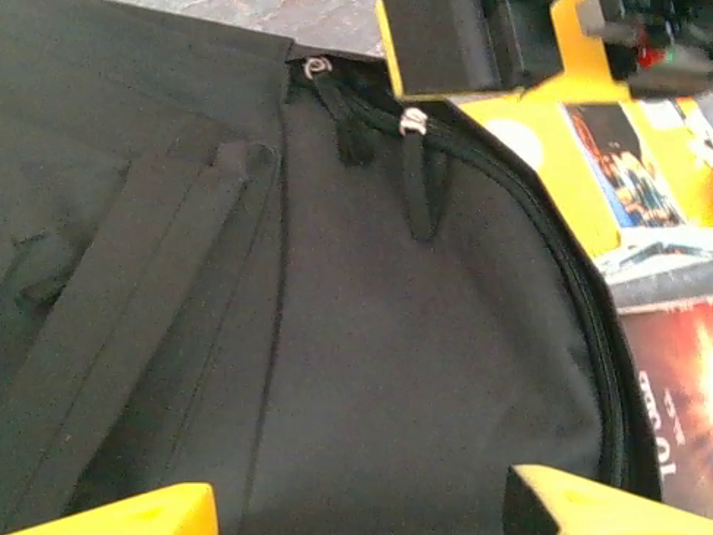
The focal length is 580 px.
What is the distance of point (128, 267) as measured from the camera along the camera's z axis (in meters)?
0.212

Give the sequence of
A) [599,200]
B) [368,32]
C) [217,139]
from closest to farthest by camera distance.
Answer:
1. [217,139]
2. [599,200]
3. [368,32]

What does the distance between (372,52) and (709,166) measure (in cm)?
27.2

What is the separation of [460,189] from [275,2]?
29.7cm

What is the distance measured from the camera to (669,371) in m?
0.365

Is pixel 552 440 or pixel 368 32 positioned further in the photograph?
pixel 368 32

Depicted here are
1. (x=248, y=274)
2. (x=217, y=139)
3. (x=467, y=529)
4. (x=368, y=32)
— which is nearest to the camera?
(x=467, y=529)

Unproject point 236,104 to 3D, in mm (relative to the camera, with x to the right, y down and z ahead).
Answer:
(-57, -77, 276)

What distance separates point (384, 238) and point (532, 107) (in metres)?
0.242

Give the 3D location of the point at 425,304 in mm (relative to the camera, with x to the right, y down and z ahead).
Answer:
(30, 16, 255)

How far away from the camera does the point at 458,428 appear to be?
0.231m

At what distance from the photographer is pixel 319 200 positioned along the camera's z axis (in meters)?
0.266

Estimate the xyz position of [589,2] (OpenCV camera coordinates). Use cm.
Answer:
(6.1, -6.9, 15.2)

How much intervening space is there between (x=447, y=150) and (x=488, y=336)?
8.7 centimetres

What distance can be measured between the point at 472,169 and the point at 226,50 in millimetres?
132

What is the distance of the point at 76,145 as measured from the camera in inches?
9.64

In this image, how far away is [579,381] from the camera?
229 mm

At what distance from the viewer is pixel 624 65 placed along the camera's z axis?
0.178m

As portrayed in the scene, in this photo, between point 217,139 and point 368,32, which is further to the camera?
point 368,32

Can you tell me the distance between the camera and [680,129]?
0.452 metres

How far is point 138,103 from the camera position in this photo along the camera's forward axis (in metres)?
0.265

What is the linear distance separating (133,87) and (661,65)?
0.714ft

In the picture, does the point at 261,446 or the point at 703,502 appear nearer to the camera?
the point at 261,446
